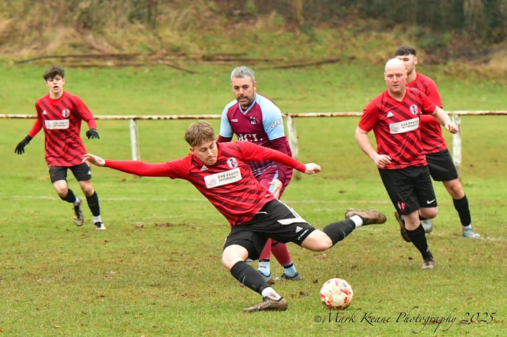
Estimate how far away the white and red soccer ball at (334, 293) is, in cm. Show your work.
Edge pixels: (319, 293), (353, 293)
Actual size ≈ 28.4 cm
Size in the image = 353 - 319 = 34 px
Focal length ≈ 1680 px
Distance = focal length * actual size / size in the image = 1680 * 28.4 / 34 = 1403.3 cm
